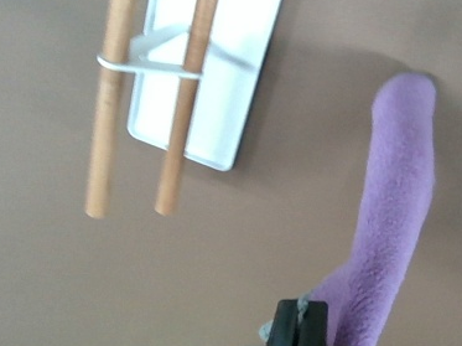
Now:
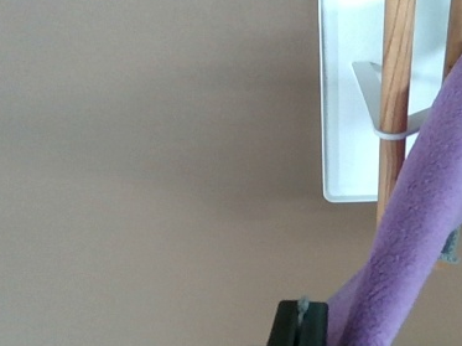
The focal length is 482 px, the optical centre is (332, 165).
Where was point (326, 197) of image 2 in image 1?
[129, 132]
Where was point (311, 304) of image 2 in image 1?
on the gripper
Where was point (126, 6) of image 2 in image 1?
out of view
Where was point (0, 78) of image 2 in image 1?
out of view
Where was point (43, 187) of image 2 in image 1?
out of view
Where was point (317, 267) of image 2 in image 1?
[113, 194]
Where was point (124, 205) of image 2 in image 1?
out of view
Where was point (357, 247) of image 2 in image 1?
[150, 190]
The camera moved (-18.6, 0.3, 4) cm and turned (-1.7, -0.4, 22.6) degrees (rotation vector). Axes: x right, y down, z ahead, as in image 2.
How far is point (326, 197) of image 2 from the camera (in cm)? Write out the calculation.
Match in image 1: (129, 132)
Lens distortion: small
Without the rotation = (129, 132) rotated by (1.7, 0.4, -22.6) degrees = (133, 198)
Shift in x = 133 - 326 = -193 px
Pixels from centre = 133 - 332 = -199 px
Depth = (focal length * move right - pixels from centre * move ahead) / shift = (482 * (-18.6) - (-199) * 4) / (-193) = (-8965.2 - (-796)) / (-193) = -8169.2 / (-193) = 42.3 cm
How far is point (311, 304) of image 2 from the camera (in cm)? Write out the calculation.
Match in image 1: it moves with the camera, so can't triangulate
Depth: about 15.7 cm
